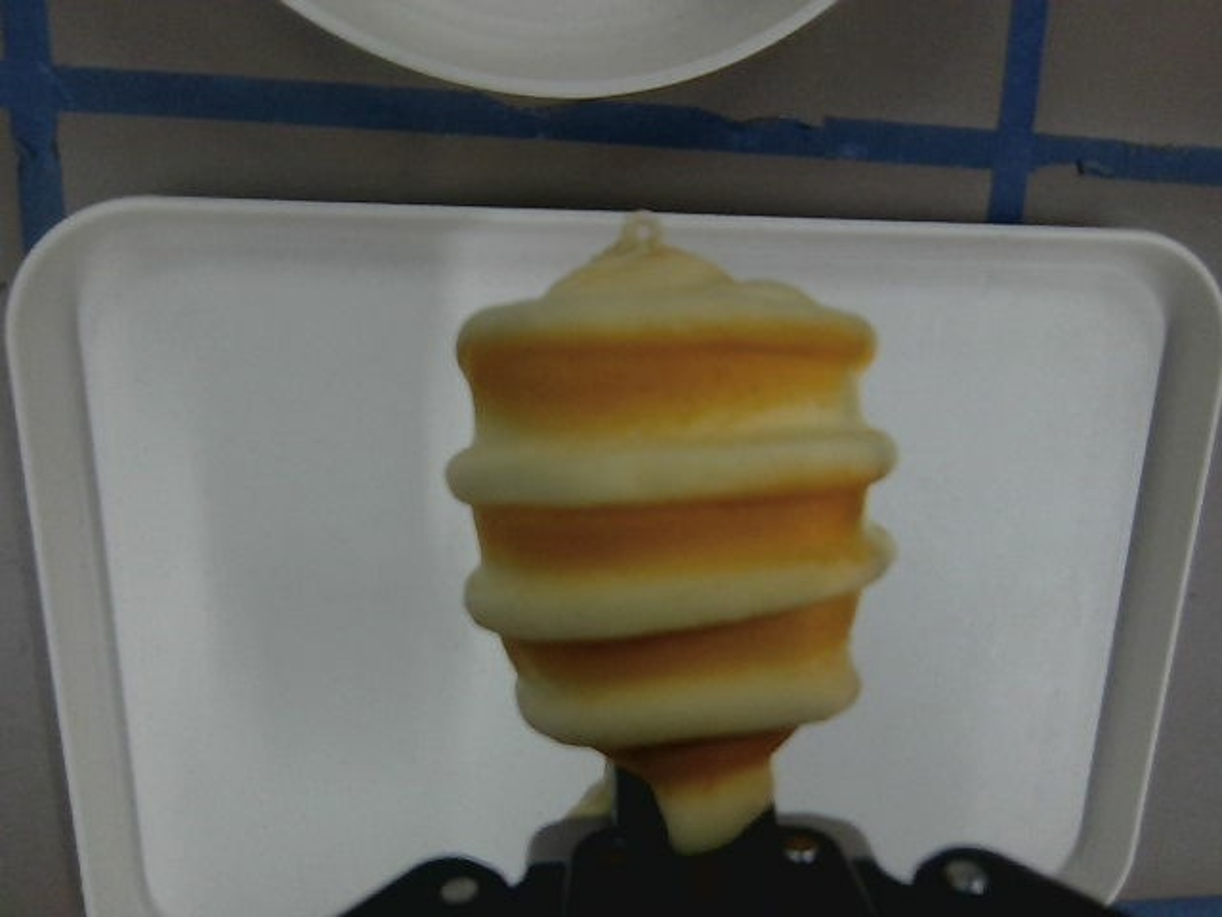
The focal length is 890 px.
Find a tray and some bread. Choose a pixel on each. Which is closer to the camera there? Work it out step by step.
Tray: pixel (228, 574), depth ≈ 23.2 cm
Bread: pixel (669, 533), depth ≈ 11.3 cm
Comparison: 11.3 < 23.2
Closer: bread
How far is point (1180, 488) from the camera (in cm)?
25.4
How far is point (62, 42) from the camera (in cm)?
20.0
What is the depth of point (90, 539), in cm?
22.5
